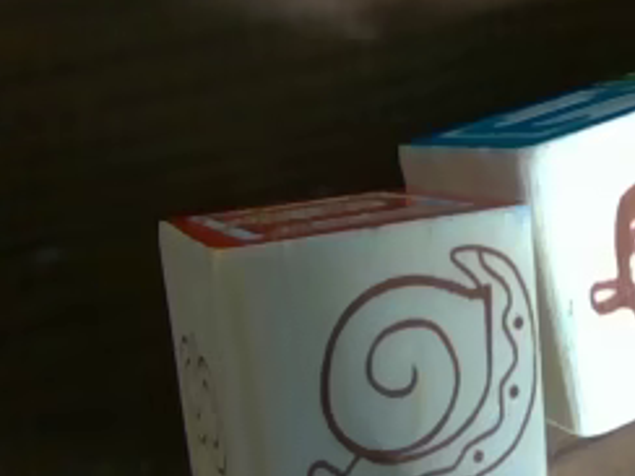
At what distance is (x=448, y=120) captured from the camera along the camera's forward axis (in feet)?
0.348

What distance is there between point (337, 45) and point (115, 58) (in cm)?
2.5

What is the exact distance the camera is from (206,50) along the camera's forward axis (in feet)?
0.312

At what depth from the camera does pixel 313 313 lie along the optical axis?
0.226 feet

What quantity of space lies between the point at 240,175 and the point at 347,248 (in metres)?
0.031

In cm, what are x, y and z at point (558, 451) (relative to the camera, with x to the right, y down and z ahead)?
(3.5, 3.1, 11.8)

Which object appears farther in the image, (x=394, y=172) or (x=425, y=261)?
(x=394, y=172)

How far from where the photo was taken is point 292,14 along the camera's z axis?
0.322ft

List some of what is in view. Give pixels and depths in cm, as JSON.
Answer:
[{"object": "snail block", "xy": [368, 401], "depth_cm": 7.1}]

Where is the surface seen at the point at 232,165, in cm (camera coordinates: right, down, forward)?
(-0.9, -0.8, 9.7)

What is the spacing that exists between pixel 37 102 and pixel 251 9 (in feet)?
0.082

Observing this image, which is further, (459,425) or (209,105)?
(209,105)

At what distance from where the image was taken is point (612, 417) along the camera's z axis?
8.1cm

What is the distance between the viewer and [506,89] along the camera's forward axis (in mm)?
108

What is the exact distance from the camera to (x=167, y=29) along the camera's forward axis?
93mm

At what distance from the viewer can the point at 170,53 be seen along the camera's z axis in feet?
0.307

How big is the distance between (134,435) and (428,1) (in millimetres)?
62
